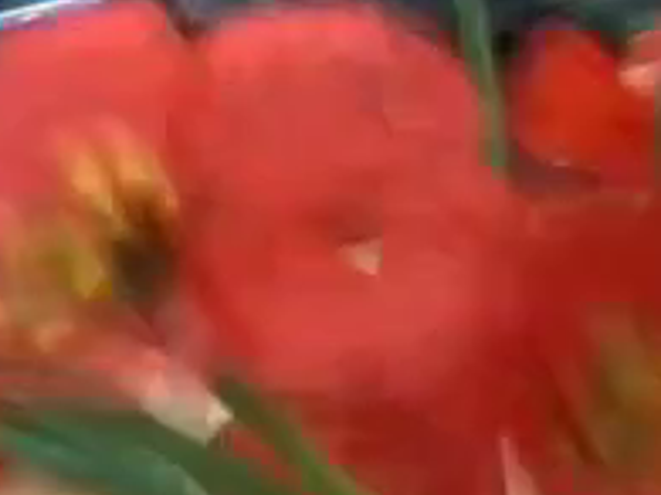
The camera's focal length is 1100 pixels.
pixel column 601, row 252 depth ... 79 mm
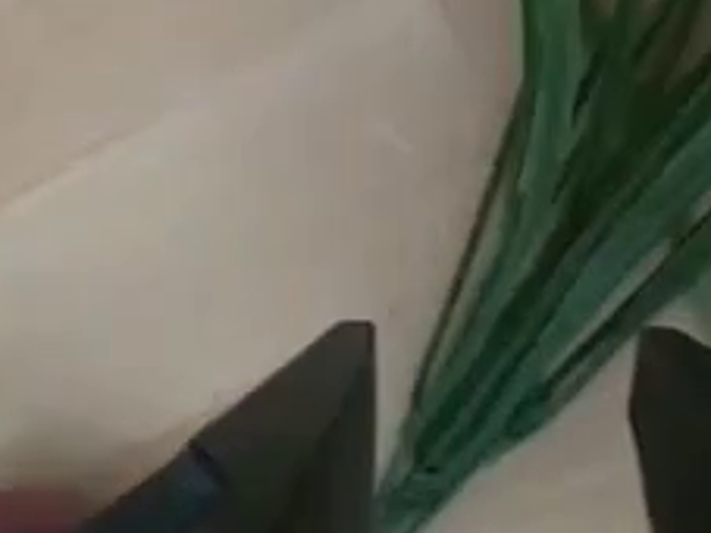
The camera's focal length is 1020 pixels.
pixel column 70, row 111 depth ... 166 mm
